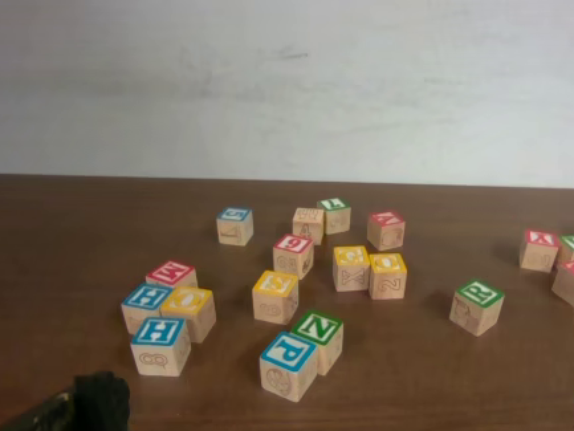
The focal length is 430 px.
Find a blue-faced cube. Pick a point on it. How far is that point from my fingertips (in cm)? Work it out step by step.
Where the fingertips would meet: at (335, 392), depth ≈ 9.5 cm
Blue-faced cube: at (161, 345), depth ≈ 29.1 cm
Forward = object depth - fingertip depth = 29.1 - 9.5 = 19.6 cm
Right of the fingertips ≈ -12.1 cm
Down from the fingertips ≈ 3.8 cm
Distance = √(forward² + right² + down²) = √(19.6² + (-12.1)² + 3.8²) = 23.3 cm
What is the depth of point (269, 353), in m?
0.291
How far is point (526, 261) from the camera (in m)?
0.442
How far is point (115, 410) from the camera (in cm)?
8.5
